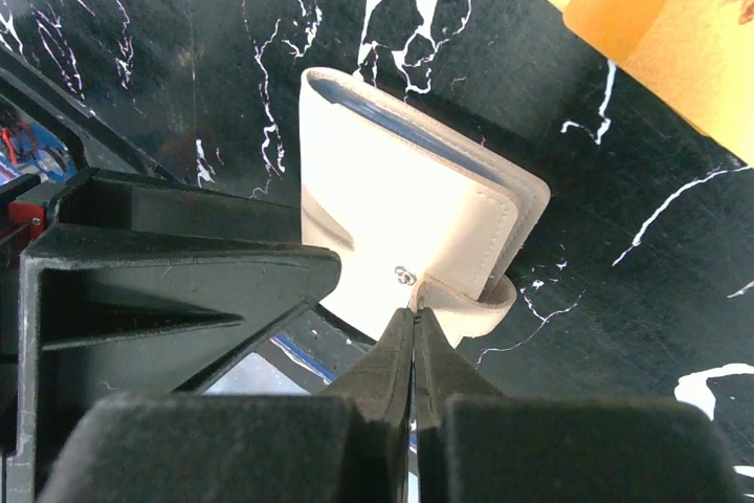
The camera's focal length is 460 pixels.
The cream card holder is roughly 8.1 centimeters across.
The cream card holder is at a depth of 13.1 centimeters.
